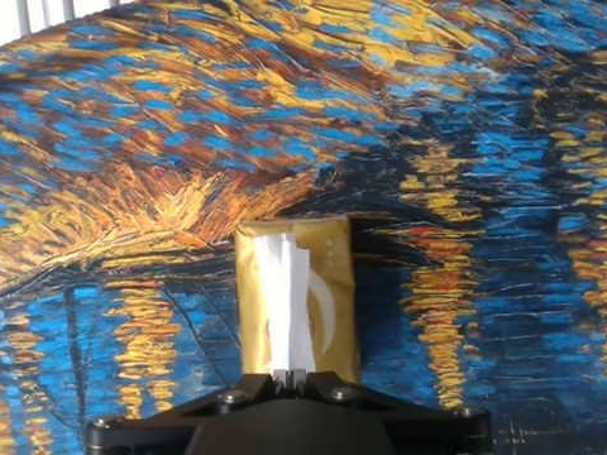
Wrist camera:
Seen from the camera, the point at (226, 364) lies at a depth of 48cm.
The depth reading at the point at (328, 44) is 47cm.
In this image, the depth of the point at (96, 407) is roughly 49cm.
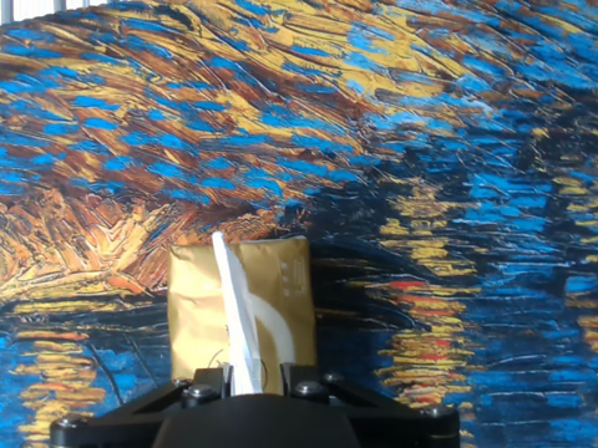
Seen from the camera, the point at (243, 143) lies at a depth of 40cm.
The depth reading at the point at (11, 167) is 39cm.
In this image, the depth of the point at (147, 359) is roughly 38cm.
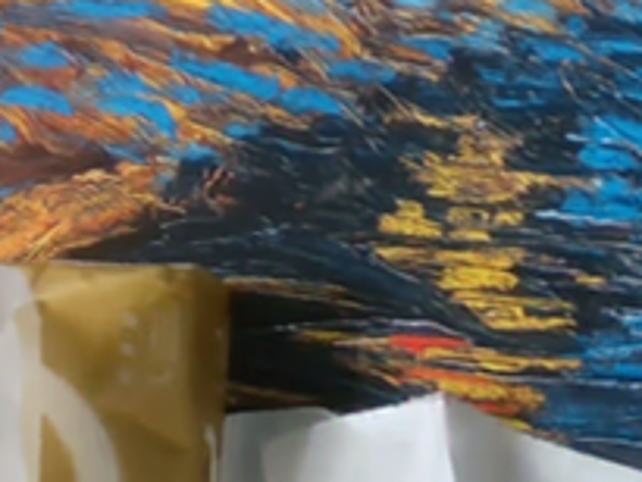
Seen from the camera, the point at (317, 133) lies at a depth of 46cm.
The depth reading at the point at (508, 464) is 43cm.
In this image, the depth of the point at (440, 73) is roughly 46cm.
